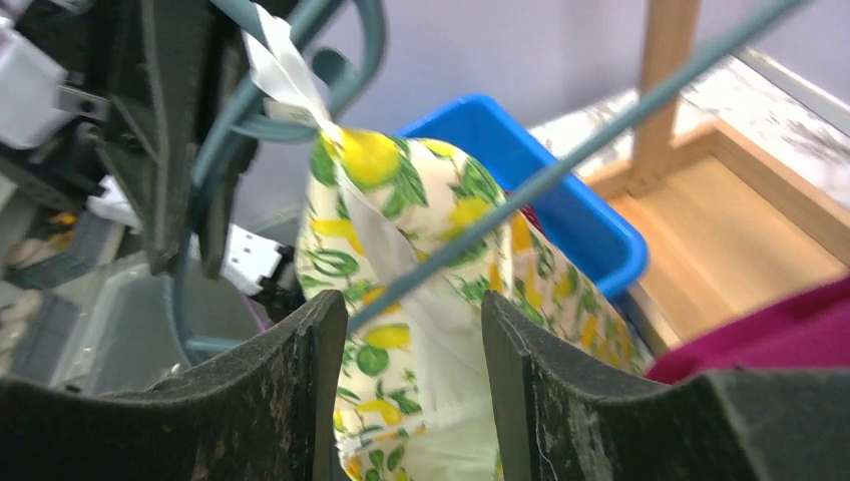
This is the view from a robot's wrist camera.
> Could the gripper sweep through the whole left half of the photo and hit the part of the magenta garment seen at <795, 335>?
No
> Suppose a toy car drives from the magenta garment seen at <795, 335> straight to the photo's left side. Does it have to cross the middle of the photo?
Yes
